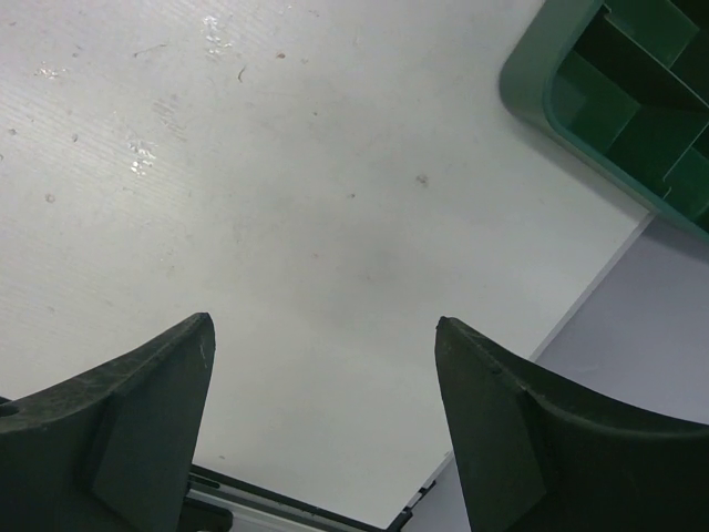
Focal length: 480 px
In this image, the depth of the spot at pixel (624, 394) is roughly 39.4 cm.
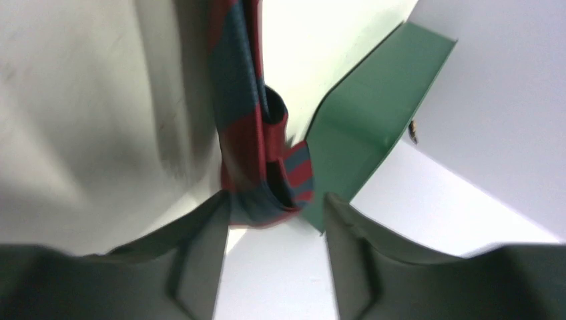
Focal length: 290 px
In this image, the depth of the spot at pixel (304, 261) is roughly 41.4 cm.
